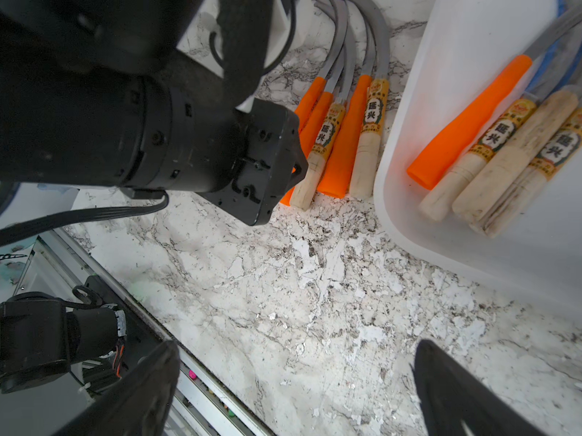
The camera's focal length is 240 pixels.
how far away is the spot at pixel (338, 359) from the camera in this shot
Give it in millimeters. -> It's about 260mm away.
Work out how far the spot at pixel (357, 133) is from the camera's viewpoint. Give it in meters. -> About 0.287m from the camera.
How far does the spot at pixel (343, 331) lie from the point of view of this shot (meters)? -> Around 0.263m.
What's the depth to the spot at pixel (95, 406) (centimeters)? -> Around 6.4cm.
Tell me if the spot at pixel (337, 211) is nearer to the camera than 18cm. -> no
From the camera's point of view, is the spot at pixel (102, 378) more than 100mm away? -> yes
